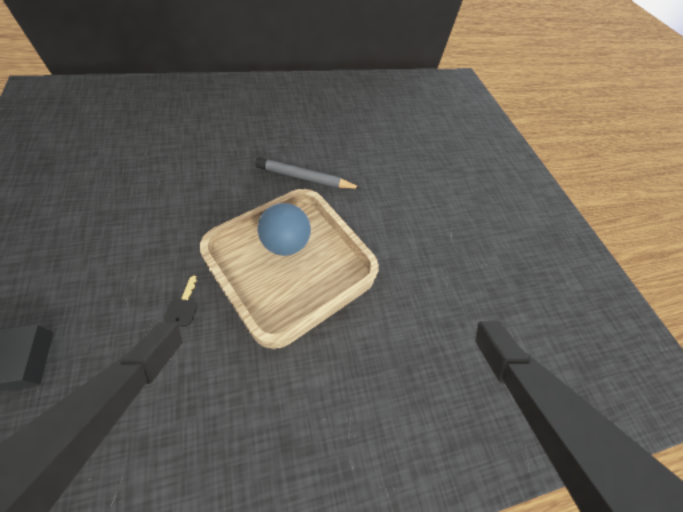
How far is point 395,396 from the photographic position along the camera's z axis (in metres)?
0.302

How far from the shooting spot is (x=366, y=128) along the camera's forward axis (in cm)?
49.9

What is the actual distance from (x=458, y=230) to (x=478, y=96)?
32.1cm

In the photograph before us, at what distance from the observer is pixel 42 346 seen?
11.01 inches

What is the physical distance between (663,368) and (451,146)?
377 millimetres

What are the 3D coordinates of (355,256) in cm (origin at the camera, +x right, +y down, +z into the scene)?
(1.6, 0.1, 37.3)

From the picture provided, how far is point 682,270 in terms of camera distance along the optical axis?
1687 millimetres

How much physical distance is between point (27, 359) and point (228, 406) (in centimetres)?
16.6

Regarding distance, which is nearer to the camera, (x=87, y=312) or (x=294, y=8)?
(x=87, y=312)

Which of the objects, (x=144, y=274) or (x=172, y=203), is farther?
(x=172, y=203)

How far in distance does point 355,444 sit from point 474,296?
0.203m

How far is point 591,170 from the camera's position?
2029 millimetres

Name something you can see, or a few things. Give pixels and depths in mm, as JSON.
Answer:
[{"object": "tray", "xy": [291, 276], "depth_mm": 350}, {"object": "marker", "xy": [303, 174], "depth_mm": 418}, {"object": "key", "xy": [183, 307], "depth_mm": 319}, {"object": "ball", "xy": [284, 230], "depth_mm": 319}, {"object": "block", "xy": [23, 356], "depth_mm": 264}]

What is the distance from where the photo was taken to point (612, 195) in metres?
1.928

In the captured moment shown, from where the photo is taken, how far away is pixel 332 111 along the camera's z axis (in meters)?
0.512

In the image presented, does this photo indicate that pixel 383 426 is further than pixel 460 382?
No

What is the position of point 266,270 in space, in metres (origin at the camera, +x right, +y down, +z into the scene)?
(-0.082, 0.015, 0.351)

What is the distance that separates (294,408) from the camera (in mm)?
287
